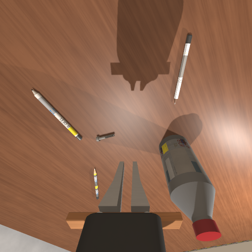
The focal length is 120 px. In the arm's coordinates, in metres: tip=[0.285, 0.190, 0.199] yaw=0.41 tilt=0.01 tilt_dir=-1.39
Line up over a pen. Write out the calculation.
Pen: at (56, 114)
Going straight down, the gripper lands at: (131, 116)
Error right in the picture: about -0.151 m
Error up in the picture: about 0.009 m
Picture right, in the arm's axes = (cos(yaw), sin(yaw)) = (cos(0.41), sin(0.41)) = (0.917, 0.399)
Picture up, in the arm's axes = (-sin(yaw), cos(yaw)) = (-0.399, 0.917)
Move = error right * picture right + error up * picture up = -0.151 * (0.917, 0.399) + 0.009 * (-0.399, 0.917) = (-0.142, -0.052) m
Goal = tip + move = (0.285, 0.190) + (-0.142, -0.052) = (0.143, 0.138) m
Length of the move = sqrt((-0.142)^2 + (-0.052)^2) = 0.151 m
Already lined up (within 0.02 m)? 0.151 >= 0.02, so no
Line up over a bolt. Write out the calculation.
Bolt: at (104, 137)
Going straight down, the gripper lands at: (131, 116)
Error right in the picture: about -0.063 m
Error up in the picture: about -0.047 m
Picture right, in the arm's axes = (cos(yaw), sin(yaw)) = (cos(0.41), sin(0.41)) = (0.917, 0.399)
Picture up, in the arm's axes = (-sin(yaw), cos(yaw)) = (-0.399, 0.917)
Move = error right * picture right + error up * picture up = -0.063 * (0.917, 0.399) + (-0.047) * (-0.399, 0.917) = (-0.039, -0.068) m
Goal = tip + move = (0.285, 0.190) + (-0.039, -0.068) = (0.246, 0.122) m
Length of the move = sqrt((-0.039)^2 + (-0.068)^2) = 0.078 m
Already lined up (within 0.02 m)? 0.078 >= 0.02, so no
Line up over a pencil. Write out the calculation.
Pencil: at (183, 66)
Going straight down, the gripper lands at: (131, 116)
Error right in the picture: about 0.087 m
Error up in the picture: about 0.095 m
Picture right, in the arm's axes = (cos(yaw), sin(yaw)) = (cos(0.41), sin(0.41)) = (0.917, 0.399)
Picture up, in the arm's axes = (-sin(yaw), cos(yaw)) = (-0.399, 0.917)
Move = error right * picture right + error up * picture up = 0.087 * (0.917, 0.399) + 0.095 * (-0.399, 0.917) = (0.042, 0.122) m
Goal = tip + move = (0.285, 0.190) + (0.042, 0.122) = (0.327, 0.312) m
Length of the move = sqrt(0.042^2 + 0.122^2) = 0.129 m
Already lined up (within 0.02 m)? 0.129 >= 0.02, so no
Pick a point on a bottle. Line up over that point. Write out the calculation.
Bottle: at (189, 185)
Going straight down, the gripper lands at: (131, 116)
Error right in the picture: about 0.086 m
Error up in the picture: about -0.050 m
Picture right, in the arm's axes = (cos(yaw), sin(yaw)) = (cos(0.41), sin(0.41)) = (0.917, 0.399)
Picture up, in the arm's axes = (-sin(yaw), cos(yaw)) = (-0.399, 0.917)
Move = error right * picture right + error up * picture up = 0.086 * (0.917, 0.399) + (-0.050) * (-0.399, 0.917) = (0.099, -0.012) m
Goal = tip + move = (0.285, 0.190) + (0.099, -0.012) = (0.384, 0.178) m
Length of the move = sqrt(0.099^2 + (-0.012)^2) = 0.100 m
Already lined up (within 0.02 m)? 0.100 >= 0.02, so no
